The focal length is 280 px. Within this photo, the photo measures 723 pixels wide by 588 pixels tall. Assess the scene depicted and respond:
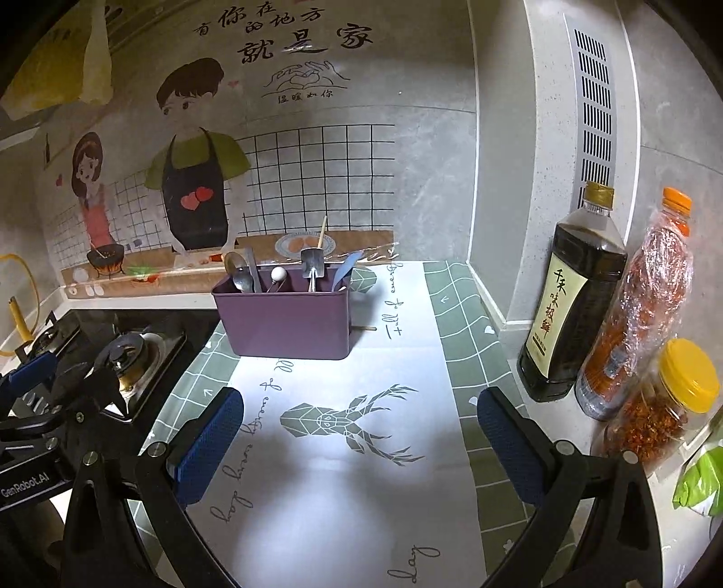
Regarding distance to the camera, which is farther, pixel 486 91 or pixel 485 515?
pixel 486 91

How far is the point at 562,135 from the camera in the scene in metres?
0.20

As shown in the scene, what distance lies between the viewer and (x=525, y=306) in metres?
0.33

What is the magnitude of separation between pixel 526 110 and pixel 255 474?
19.80 inches

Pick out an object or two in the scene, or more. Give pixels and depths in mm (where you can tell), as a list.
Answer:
- dark sauce bottle [570, 299]: 225 mm
- small metal shovel-shaped spoon [312, 263]: 374 mm
- green bag [698, 480]
- orange-capped bottle [642, 308]
- purple utensil caddy [287, 319]: 347 mm
- gas stove [122, 358]

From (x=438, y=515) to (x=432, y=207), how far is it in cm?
45.6

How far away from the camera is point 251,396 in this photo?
12.80 inches

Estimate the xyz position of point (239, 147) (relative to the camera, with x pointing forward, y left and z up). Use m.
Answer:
(0.407, 0.218, 0.287)

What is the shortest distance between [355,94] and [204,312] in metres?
0.48

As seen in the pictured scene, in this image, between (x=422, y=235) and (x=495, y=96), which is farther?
(x=422, y=235)

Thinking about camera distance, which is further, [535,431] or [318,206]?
[318,206]

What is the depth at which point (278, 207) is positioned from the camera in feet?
1.54

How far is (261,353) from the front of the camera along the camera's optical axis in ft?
1.26

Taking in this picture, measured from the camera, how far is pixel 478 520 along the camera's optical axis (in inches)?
7.15

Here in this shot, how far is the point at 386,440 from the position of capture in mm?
273

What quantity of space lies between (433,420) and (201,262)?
546 mm

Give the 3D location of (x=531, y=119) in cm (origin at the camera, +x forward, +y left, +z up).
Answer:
(21.6, -19.3, 21.3)

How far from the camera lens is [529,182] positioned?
25.5 centimetres
